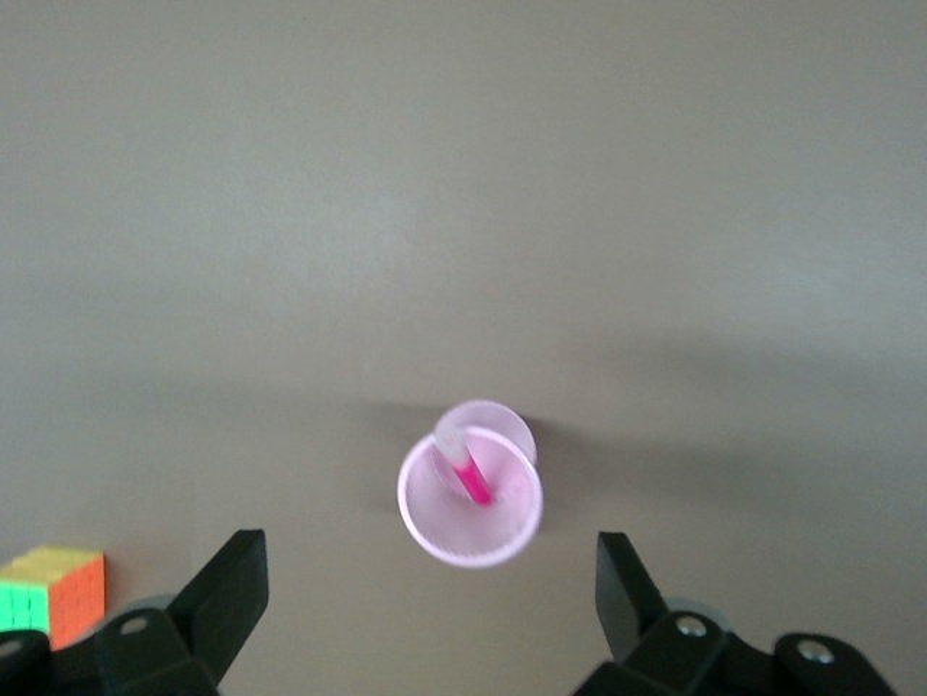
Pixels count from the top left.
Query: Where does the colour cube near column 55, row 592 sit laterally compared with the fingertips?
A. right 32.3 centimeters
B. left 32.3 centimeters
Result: B
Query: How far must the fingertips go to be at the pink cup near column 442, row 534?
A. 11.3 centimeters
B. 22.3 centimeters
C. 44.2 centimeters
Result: B
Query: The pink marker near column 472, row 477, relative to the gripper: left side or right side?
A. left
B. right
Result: B
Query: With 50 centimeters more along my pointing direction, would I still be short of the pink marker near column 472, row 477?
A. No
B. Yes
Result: A
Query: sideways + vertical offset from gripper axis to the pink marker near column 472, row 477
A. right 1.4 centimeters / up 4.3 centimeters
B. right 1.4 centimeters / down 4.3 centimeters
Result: B
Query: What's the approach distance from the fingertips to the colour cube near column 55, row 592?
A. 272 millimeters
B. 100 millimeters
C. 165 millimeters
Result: A
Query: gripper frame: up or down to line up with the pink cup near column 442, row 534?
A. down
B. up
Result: A
